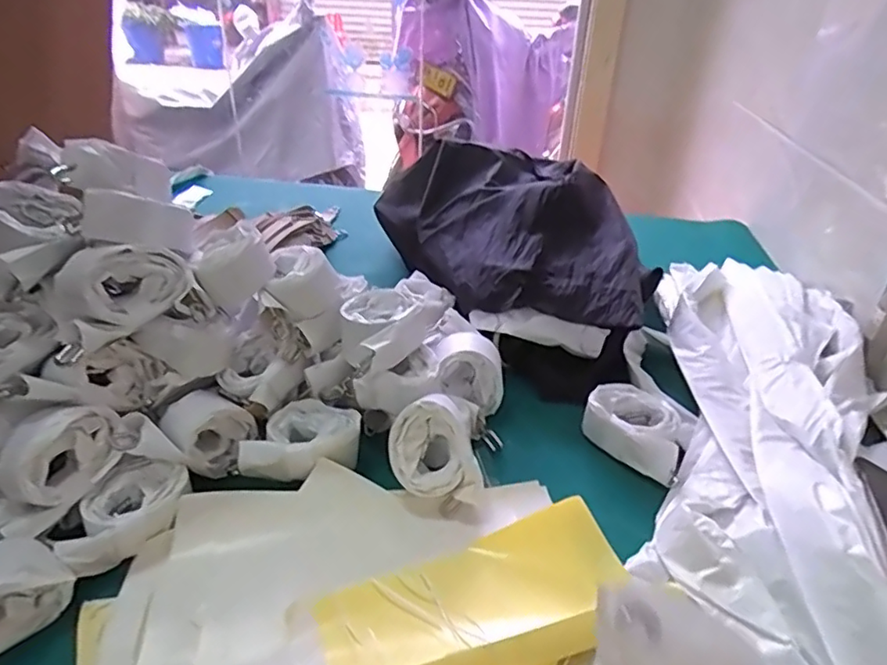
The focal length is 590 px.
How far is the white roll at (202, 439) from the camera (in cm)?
57.9
